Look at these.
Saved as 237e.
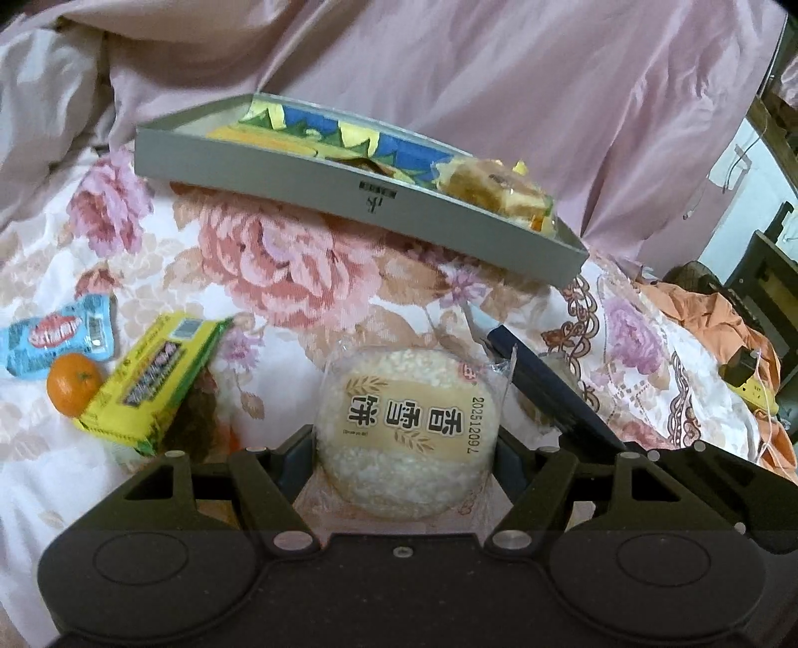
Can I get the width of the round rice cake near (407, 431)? 6.8 cm
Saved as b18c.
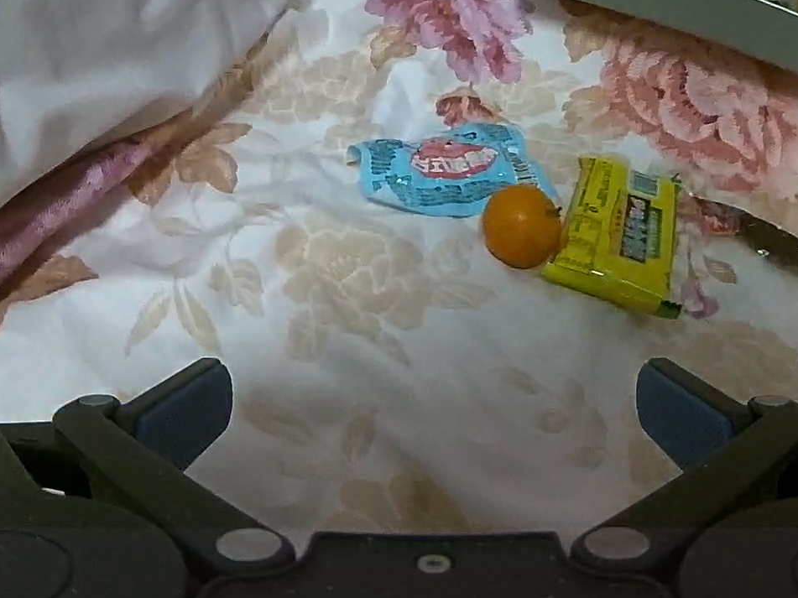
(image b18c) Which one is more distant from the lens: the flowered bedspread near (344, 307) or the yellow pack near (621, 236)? the yellow pack
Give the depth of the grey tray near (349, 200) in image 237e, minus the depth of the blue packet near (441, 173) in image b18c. -6.9 cm
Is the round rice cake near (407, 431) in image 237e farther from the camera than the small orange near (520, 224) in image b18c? no
